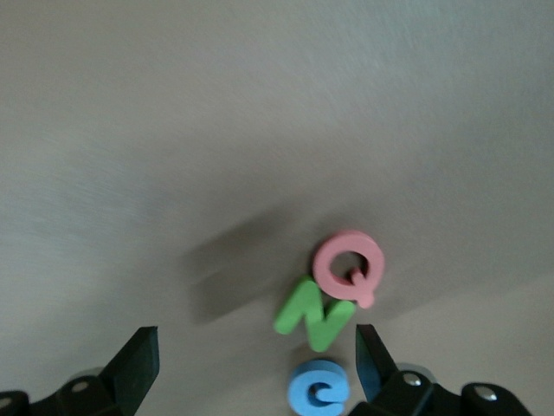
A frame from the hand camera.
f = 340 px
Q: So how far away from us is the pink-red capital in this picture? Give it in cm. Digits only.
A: 16.6
